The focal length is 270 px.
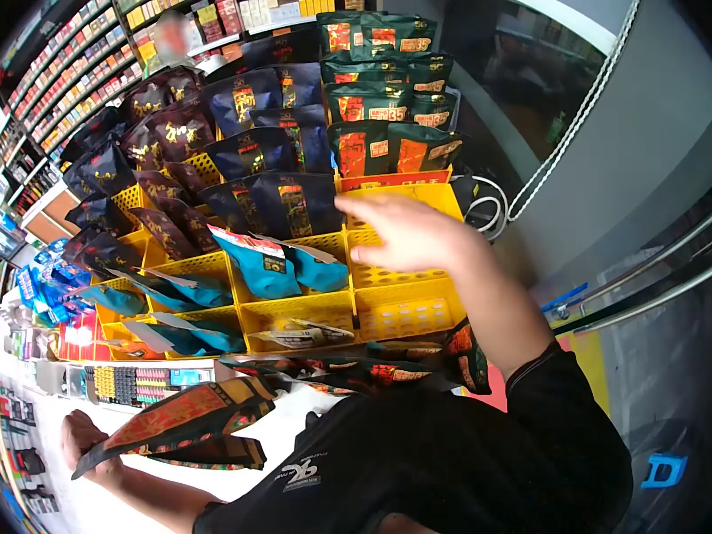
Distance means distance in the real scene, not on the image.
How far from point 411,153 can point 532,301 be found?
1.143ft

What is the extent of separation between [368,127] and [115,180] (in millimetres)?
657

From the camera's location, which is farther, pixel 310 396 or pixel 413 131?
pixel 310 396

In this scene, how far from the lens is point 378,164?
51.6 centimetres

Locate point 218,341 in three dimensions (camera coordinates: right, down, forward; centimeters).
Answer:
(-28.5, 15.0, 49.7)

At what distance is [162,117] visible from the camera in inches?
16.00

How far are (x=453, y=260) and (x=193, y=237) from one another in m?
0.55

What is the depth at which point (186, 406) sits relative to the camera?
182 millimetres

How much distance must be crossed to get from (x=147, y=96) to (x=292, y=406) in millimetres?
825

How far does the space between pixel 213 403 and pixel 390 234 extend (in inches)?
9.52

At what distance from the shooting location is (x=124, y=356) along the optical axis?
61.3cm

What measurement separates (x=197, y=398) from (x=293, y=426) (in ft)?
1.30

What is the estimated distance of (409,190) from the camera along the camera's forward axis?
0.57 m

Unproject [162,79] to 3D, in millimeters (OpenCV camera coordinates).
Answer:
(-444, -441, 394)

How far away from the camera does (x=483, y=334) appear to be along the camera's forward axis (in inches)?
11.94

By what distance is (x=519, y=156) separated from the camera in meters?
0.62

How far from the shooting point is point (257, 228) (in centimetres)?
53.8

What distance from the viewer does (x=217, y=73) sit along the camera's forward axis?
1.281ft

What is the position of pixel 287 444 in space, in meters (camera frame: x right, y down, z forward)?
(-0.142, 0.362, 0.461)
